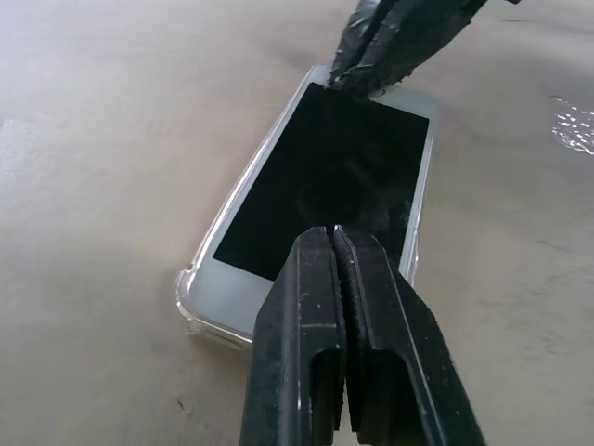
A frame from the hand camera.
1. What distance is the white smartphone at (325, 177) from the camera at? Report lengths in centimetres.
Its depth is about 12.2 centimetres.
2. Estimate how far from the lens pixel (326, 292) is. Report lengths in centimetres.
Close to 6.6 centimetres.
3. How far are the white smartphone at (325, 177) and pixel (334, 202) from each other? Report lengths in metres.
Looks like 0.010 metres.
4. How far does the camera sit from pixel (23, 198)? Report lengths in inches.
That's 4.3 inches.
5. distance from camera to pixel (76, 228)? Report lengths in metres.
Roughly 0.106 metres.
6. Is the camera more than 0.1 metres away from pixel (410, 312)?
No.
